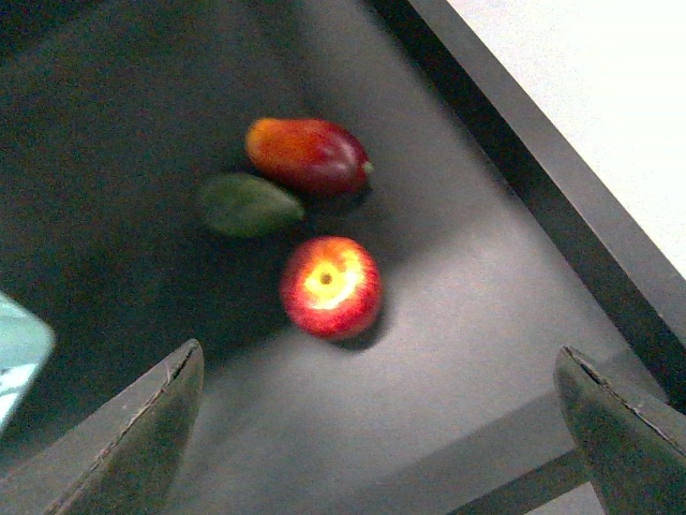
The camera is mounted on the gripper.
Distance of the apple near x=329, y=287 from the lens? Roughly is fine. Answer: 12 inches
Estimate the distance between the camera and the dark table near x=472, y=321. Roughly is fine. Answer: 13 inches
How far into the scene is the mango near x=307, y=153, counting from the camera? Roughly is fine. Answer: 14 inches
